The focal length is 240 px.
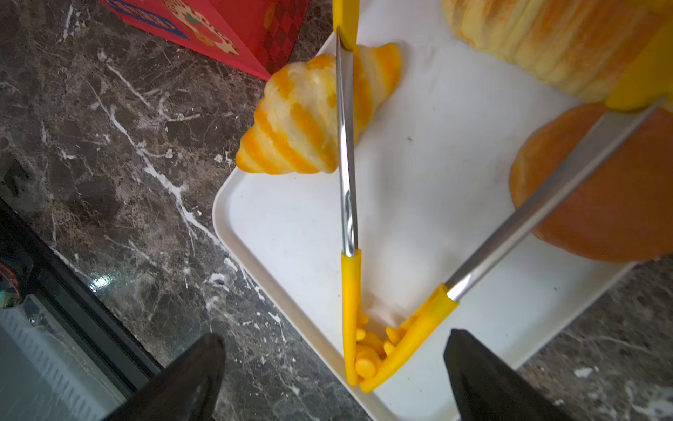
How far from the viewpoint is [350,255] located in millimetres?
167

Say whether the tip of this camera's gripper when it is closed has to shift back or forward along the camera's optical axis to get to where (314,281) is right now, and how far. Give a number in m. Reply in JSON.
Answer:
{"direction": "forward", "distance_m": 0.124}

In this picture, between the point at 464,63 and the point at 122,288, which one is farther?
the point at 122,288

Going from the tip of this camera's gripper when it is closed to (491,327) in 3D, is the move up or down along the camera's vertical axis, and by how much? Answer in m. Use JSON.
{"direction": "down", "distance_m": 0.036}

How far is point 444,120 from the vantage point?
0.192 meters

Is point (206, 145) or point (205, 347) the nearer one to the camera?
point (205, 347)

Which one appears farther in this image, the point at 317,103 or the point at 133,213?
the point at 133,213

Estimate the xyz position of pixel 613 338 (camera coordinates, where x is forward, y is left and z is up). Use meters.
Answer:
(0.170, -0.201, -0.087)

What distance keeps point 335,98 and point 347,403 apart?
0.799 ft

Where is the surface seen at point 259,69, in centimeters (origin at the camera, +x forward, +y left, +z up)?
(21.0, 6.8, 11.7)

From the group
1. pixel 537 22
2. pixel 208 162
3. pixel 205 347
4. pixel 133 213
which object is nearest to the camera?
pixel 205 347

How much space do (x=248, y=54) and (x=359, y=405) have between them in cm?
29.8

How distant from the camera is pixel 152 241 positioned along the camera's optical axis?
0.863 ft

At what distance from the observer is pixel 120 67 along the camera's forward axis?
10.70 inches

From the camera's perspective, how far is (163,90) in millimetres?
258

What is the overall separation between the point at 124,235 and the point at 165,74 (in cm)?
17.6

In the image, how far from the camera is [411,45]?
0.197 metres

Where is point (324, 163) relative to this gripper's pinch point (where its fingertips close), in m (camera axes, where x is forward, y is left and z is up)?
(0.083, 0.009, 0.083)

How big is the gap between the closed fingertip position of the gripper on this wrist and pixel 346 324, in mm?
84

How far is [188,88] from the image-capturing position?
0.251 m

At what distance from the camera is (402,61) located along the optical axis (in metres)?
0.199

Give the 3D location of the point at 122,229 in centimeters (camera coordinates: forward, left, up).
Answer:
(27.3, 24.7, -2.2)

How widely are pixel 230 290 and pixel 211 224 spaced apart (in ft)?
0.219

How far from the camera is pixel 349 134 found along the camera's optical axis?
0.519ft

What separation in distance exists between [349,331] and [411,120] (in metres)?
0.164

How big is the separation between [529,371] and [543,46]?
22.1cm

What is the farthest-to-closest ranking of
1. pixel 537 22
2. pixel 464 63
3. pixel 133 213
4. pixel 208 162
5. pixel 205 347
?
1. pixel 133 213
2. pixel 208 162
3. pixel 464 63
4. pixel 537 22
5. pixel 205 347
